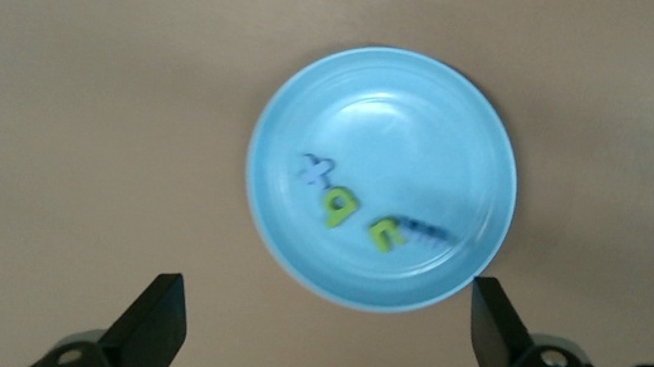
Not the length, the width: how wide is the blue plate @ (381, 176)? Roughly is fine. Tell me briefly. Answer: Maybe 20 cm.
